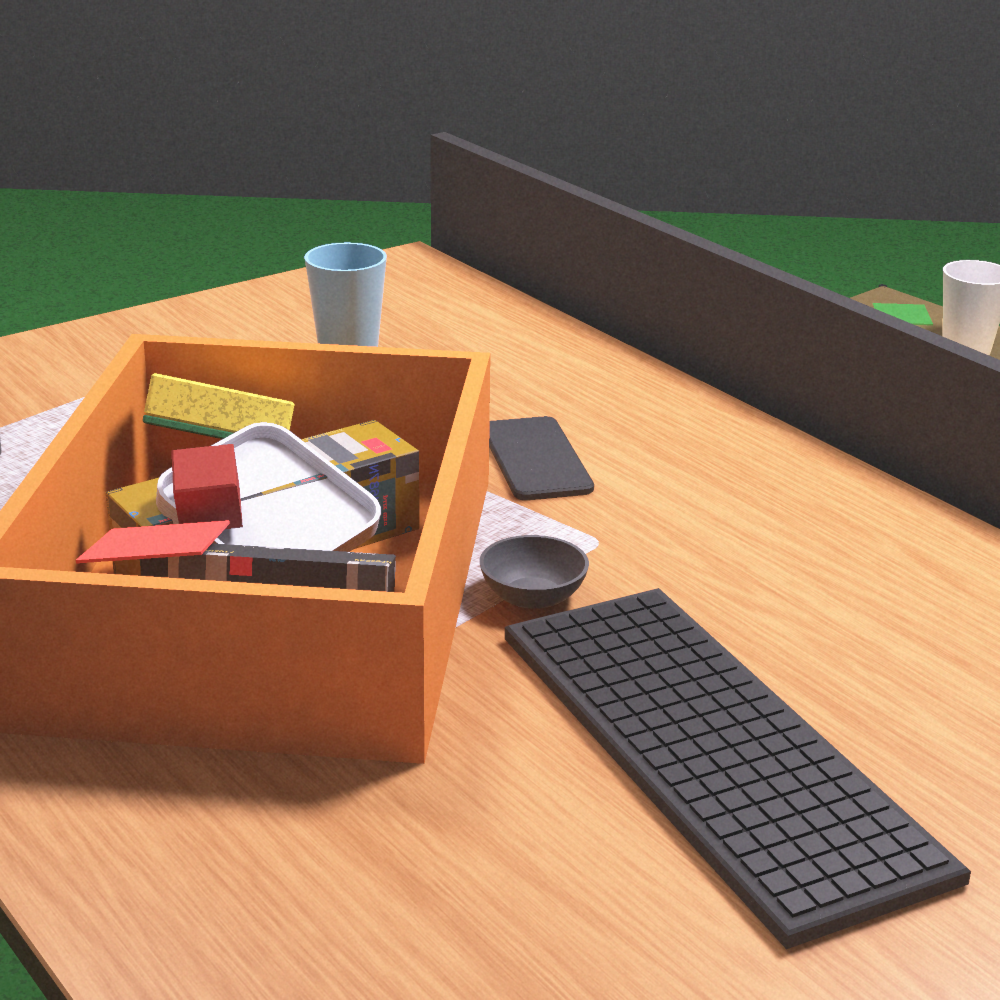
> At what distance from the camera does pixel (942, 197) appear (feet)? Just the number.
16.0
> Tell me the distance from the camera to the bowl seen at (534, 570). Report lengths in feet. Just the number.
4.4
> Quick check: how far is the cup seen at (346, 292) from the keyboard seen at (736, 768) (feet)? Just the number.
2.3
